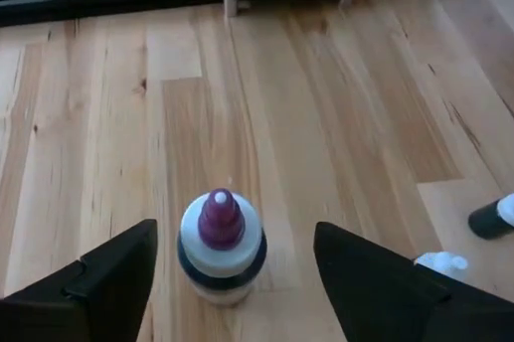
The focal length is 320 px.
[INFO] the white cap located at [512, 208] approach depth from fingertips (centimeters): 6.0
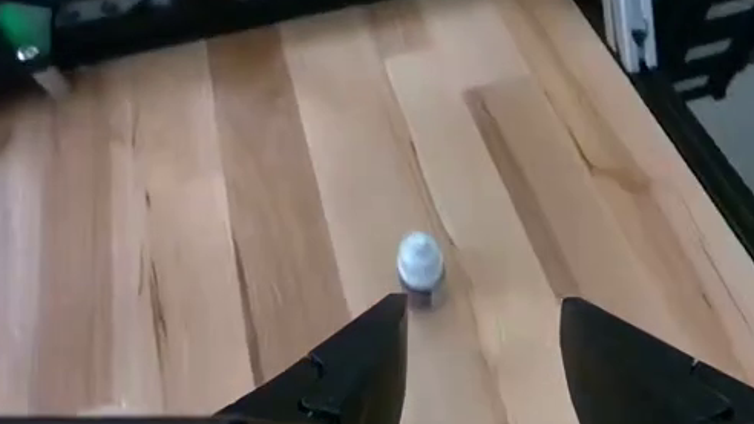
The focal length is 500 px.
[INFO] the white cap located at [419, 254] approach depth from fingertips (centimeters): 7.5
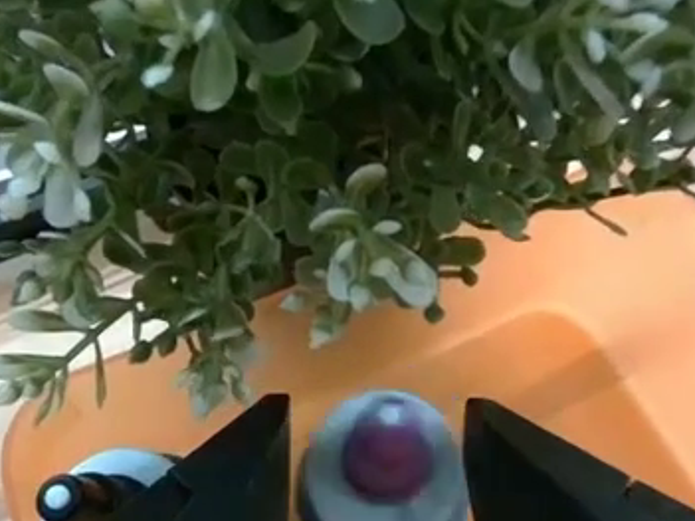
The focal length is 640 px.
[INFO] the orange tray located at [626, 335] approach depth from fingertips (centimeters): 12.1
